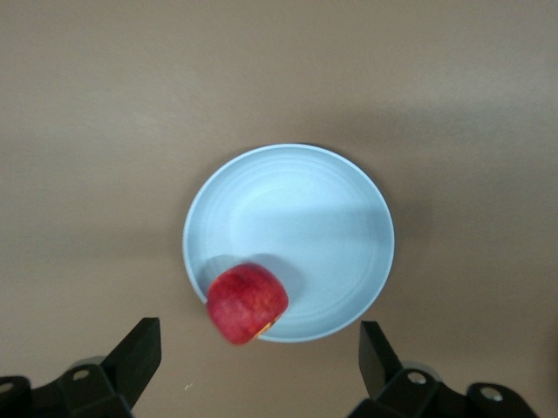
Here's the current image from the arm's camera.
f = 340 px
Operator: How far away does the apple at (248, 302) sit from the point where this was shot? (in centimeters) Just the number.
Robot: 28.8
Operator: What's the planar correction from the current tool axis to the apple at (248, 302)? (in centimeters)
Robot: left 1.9 and down 2.5
